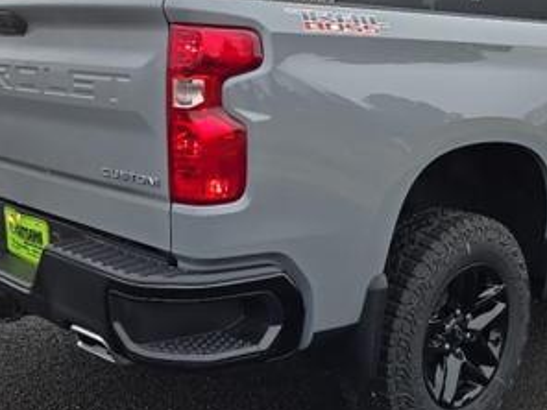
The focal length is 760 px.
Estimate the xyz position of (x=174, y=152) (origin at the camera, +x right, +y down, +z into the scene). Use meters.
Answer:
(-0.24, -0.13, 1.94)

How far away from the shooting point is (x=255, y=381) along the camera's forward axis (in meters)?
3.19

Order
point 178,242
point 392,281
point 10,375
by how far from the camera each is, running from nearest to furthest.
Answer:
point 178,242
point 392,281
point 10,375

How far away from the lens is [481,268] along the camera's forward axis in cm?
260

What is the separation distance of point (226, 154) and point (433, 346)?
3.53ft

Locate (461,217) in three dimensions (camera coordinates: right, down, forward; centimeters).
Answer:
(64, 4, 253)

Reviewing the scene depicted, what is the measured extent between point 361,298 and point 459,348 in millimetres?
570

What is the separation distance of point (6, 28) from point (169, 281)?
1.11 metres

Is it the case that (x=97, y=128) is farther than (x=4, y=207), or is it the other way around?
(x=4, y=207)

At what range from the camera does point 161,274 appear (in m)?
1.96

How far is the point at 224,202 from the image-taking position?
1948mm

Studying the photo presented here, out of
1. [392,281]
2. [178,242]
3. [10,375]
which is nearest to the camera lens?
[178,242]

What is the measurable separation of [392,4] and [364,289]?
6.97 ft

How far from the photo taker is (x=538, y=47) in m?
2.62

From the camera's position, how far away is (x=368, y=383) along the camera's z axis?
2349 mm

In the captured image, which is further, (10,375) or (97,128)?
(10,375)

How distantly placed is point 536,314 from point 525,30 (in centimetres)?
177

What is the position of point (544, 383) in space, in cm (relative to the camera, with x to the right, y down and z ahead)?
(111, 73, 307)

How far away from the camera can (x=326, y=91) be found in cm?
203

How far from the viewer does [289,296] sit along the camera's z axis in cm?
207

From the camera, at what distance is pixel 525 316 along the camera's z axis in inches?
108

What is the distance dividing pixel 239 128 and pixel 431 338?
108 centimetres
